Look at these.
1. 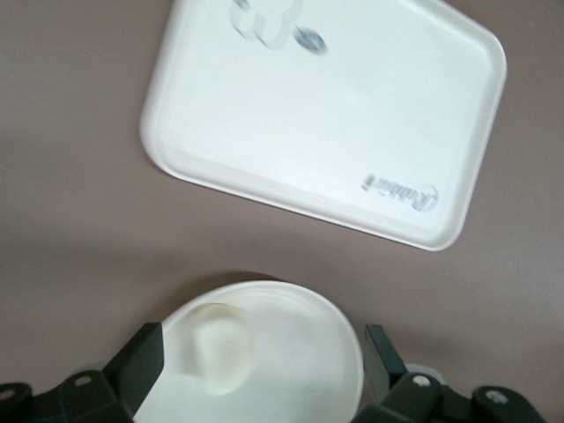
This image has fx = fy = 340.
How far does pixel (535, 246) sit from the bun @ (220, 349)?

37.1 centimeters

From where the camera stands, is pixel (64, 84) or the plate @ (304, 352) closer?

pixel (64, 84)

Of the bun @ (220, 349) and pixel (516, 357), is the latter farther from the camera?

yes

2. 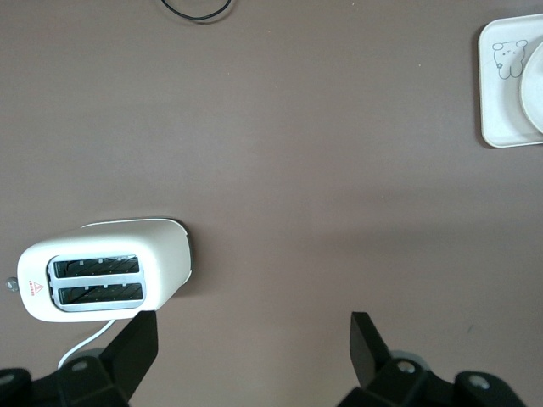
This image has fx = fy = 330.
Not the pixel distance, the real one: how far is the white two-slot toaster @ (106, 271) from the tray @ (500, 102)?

73.2 centimeters

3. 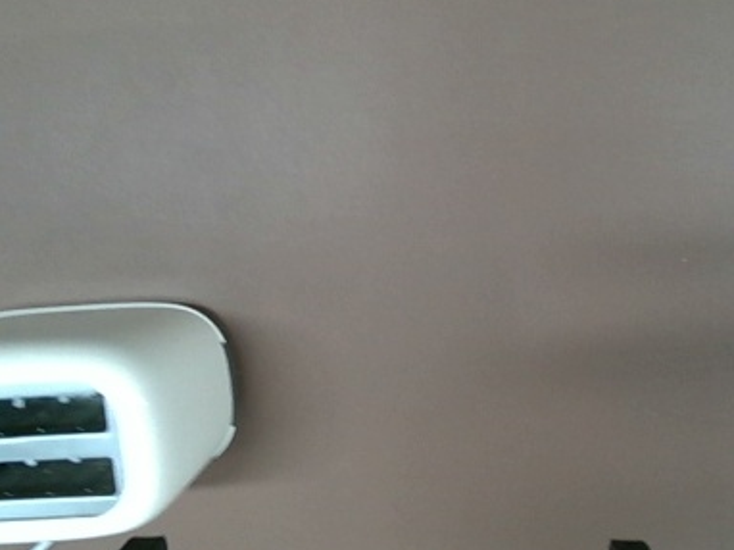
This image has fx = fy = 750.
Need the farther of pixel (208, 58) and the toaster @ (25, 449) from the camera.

pixel (208, 58)

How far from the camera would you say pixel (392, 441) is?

61.4 centimeters

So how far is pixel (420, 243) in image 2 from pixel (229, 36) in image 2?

52.0 centimeters

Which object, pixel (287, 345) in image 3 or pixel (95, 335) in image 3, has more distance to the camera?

pixel (287, 345) in image 3

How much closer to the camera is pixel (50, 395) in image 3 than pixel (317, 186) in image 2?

13.9 centimeters

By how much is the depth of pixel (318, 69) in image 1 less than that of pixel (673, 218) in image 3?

28.9 centimeters

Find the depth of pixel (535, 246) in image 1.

39.4 centimeters

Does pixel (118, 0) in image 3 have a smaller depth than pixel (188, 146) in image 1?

no

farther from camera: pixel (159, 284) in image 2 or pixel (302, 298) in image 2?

pixel (302, 298) in image 2

